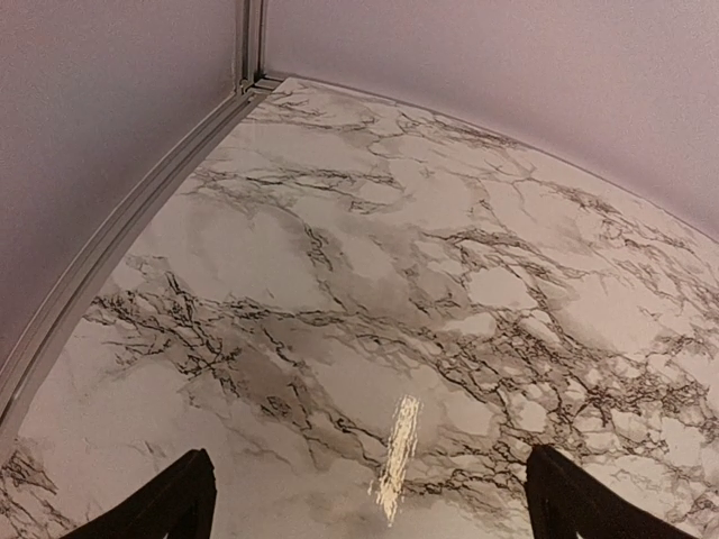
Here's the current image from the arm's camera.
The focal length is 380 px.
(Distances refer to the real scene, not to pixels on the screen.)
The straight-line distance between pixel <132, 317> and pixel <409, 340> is 176 millimeters.
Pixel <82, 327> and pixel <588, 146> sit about 573 millimeters from each other.
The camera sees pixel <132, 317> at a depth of 206 millimeters.
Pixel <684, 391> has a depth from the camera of 243 millimeters.
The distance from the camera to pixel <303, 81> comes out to 421 millimeters.
